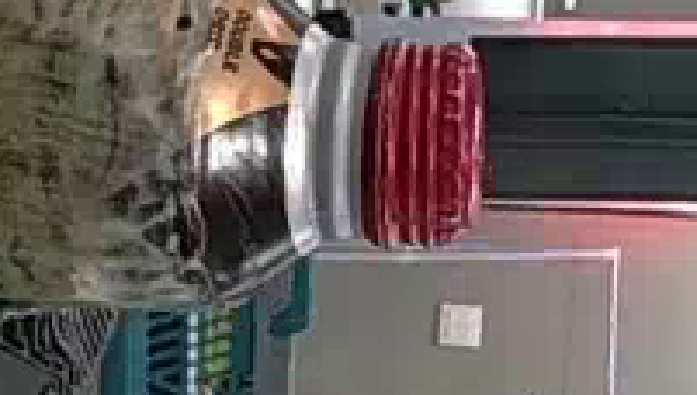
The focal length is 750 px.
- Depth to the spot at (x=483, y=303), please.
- 2.31m
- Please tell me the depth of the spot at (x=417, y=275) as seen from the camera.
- 2.34m
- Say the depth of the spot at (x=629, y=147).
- 1.46m
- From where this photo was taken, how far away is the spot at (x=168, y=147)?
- 0.12m
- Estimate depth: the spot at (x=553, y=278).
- 2.27m
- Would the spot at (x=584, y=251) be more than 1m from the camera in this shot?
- yes
